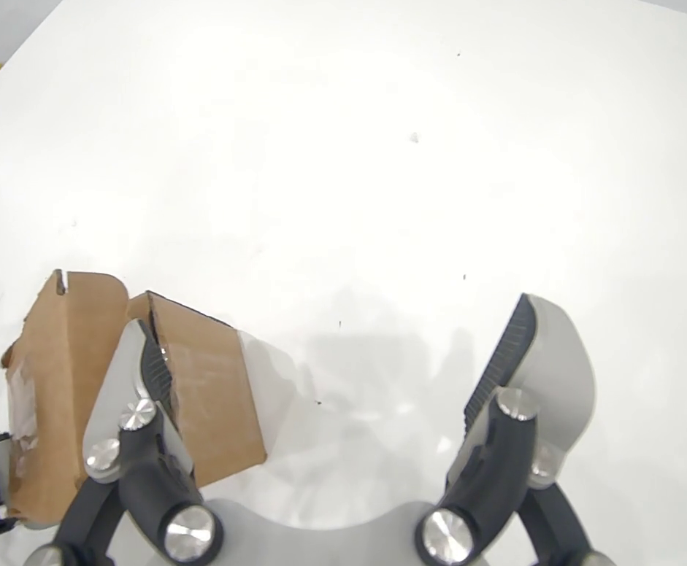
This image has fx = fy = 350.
Of the spot at (385, 266) and the spot at (107, 270), the shallower in depth is the spot at (385, 266).
Between the spot at (106, 83) and the spot at (531, 6), the greater distance from the camera belongs to the spot at (106, 83).
The spot at (404, 276) and the spot at (562, 4) differ in depth, and the closer of them is the spot at (404, 276).
Measured from the camera, the spot at (662, 114) is 0.225 m away.
